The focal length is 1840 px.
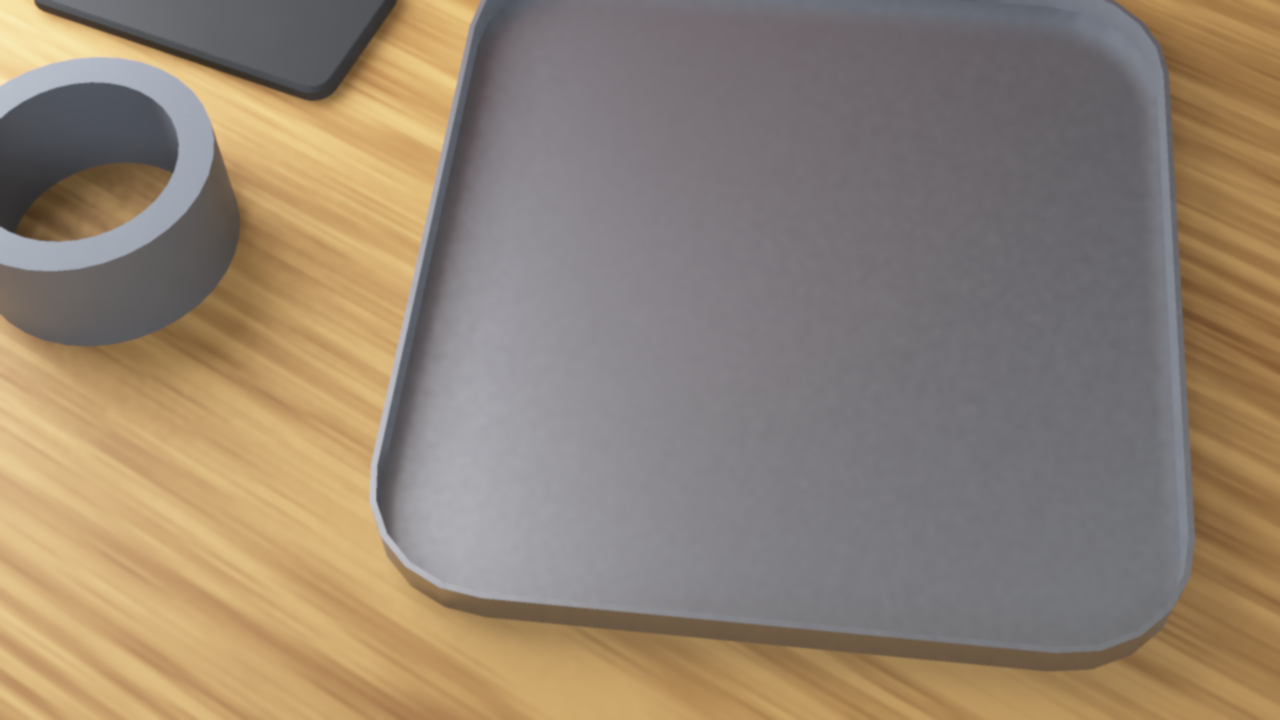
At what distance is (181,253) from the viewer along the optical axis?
0.675 meters

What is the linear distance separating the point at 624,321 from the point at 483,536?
10.2 centimetres

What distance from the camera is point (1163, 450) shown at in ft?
2.145

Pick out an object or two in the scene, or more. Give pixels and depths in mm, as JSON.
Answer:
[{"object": "tray", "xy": [801, 330], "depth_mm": 685}]

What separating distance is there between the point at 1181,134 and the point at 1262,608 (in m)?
0.209

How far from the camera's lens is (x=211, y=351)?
689 millimetres

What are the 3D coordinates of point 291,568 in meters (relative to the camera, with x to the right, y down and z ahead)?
(-0.121, 0.072, 0.639)

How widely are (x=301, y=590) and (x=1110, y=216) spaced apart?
1.104 feet

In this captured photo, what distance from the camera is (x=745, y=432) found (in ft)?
2.170

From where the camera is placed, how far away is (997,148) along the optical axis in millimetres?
731

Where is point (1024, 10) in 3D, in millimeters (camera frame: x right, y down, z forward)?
(161, -147, 772)

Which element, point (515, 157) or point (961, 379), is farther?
point (515, 157)

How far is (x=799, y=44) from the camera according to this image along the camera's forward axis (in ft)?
2.506

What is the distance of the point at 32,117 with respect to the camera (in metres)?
0.704

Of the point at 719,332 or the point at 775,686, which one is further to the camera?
the point at 719,332

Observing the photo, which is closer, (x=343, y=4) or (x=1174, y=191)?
(x=1174, y=191)

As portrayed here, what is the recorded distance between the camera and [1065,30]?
765mm

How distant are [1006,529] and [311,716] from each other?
0.245 meters
